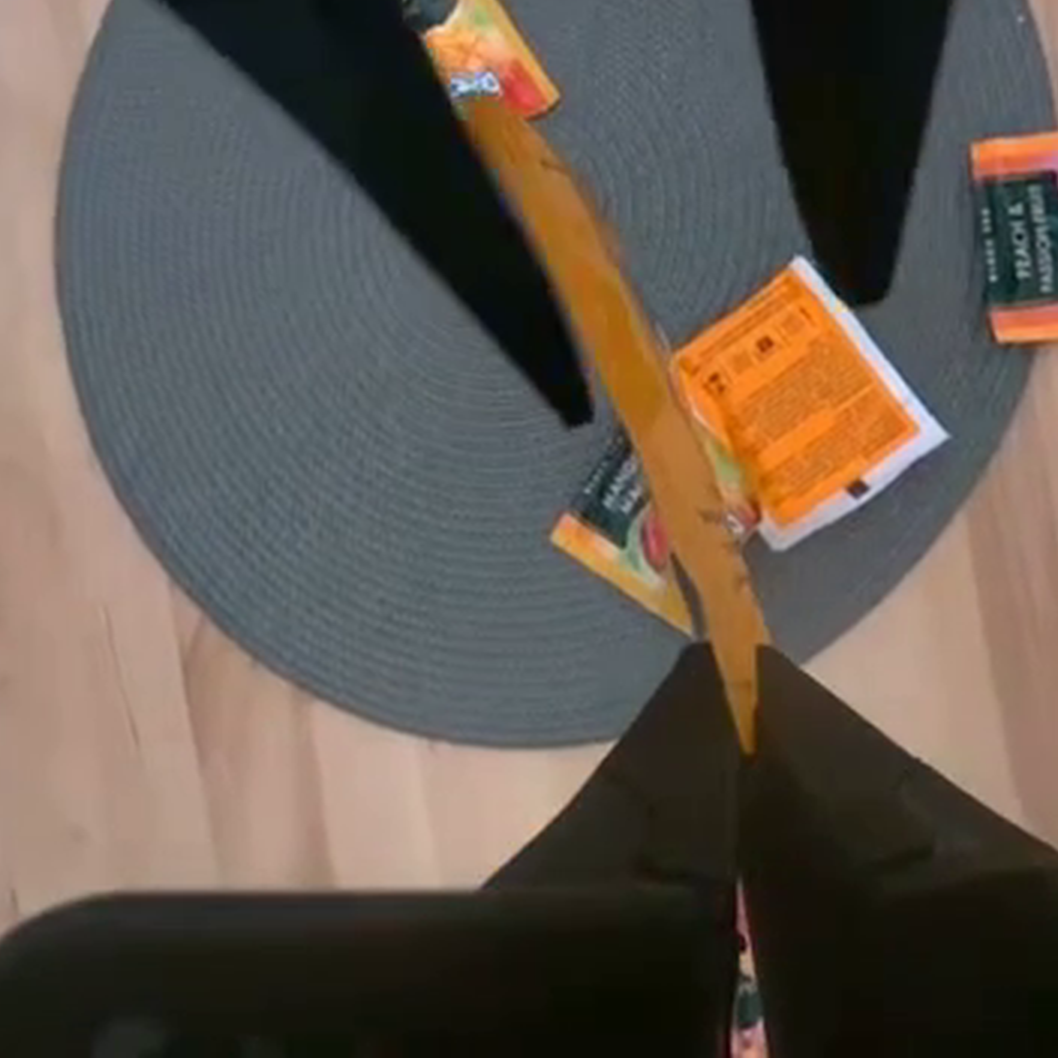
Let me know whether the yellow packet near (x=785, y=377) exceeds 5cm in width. Yes.
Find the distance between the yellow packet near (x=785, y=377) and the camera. 32.4cm.
